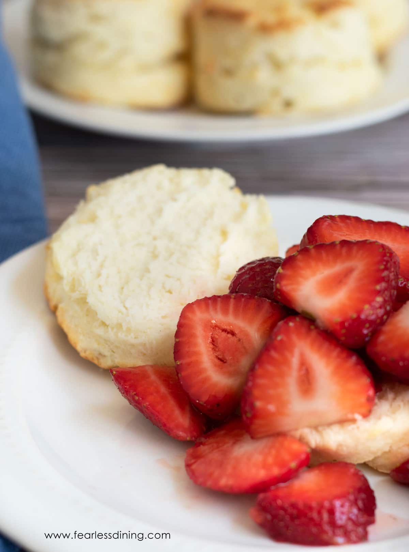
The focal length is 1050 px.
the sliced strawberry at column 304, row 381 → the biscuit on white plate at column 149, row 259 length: 8 cm
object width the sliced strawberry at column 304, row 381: 3 cm
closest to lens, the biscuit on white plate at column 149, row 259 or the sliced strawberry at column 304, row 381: The sliced strawberry
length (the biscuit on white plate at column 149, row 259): 7 cm
